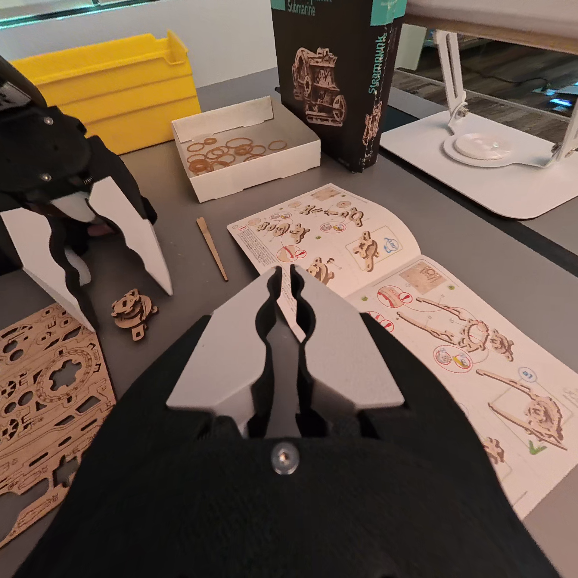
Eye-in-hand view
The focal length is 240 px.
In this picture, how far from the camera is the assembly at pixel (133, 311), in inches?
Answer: About 7.5 in
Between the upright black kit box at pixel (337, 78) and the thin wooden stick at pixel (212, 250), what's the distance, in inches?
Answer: About 9.0 in
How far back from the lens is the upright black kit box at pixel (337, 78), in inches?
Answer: About 10.2 in
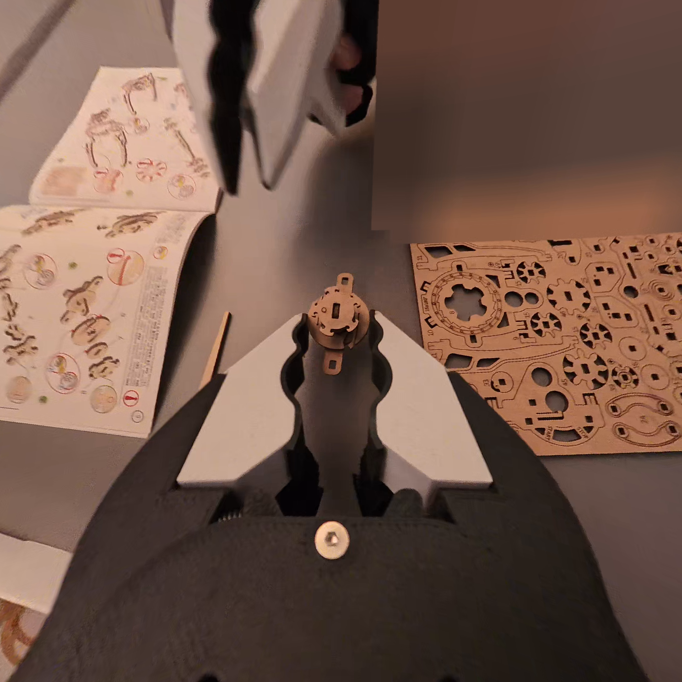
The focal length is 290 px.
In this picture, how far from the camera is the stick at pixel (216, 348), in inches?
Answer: About 6.4 in
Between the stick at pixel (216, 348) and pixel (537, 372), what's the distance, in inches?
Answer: About 7.0 in
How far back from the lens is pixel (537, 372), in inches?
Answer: About 6.1 in
